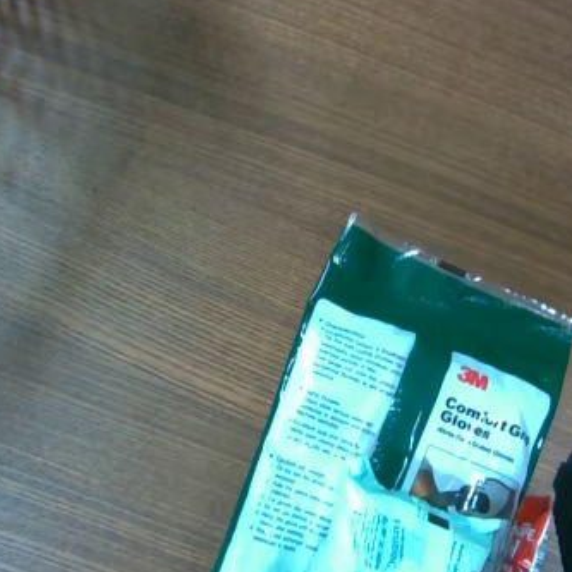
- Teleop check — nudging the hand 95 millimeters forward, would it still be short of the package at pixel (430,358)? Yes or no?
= yes
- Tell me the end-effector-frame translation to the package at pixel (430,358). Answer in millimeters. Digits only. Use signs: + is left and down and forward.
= [-80, 77, 159]
